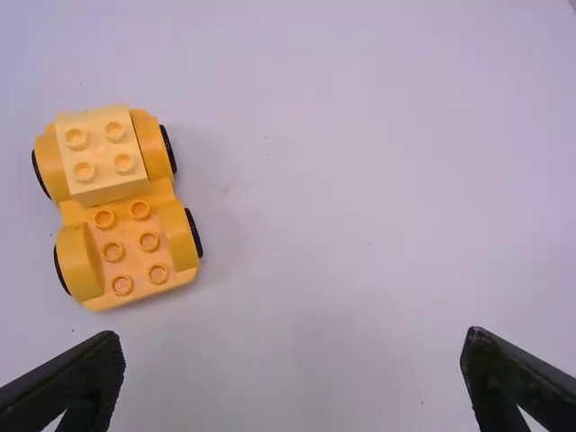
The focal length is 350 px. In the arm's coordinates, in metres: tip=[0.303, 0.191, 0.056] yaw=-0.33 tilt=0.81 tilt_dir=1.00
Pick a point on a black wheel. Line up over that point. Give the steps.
Black wheel: pixel (189, 215)
Where the gripper would land: (247, 345)
Error right in the picture: about -0.033 m
Error up in the picture: about 0.060 m
Picture right, in the arm's axes = (cos(yaw), sin(yaw)) = (cos(-0.33), sin(-0.33)) = (0.946, -0.324)
Picture up, in the arm's axes = (-sin(yaw), cos(yaw)) = (0.324, 0.946)
Move = error right * picture right + error up * picture up = -0.033 * (0.946, -0.324) + 0.060 * (0.324, 0.946) = (-0.012, 0.067) m
Goal = tip + move = (0.303, 0.191) + (-0.012, 0.067) = (0.291, 0.258) m
Length of the move = sqrt((-0.012)^2 + 0.067^2) = 0.068 m
Lined up already (within 0.02 m)? 0.068 >= 0.02, so no
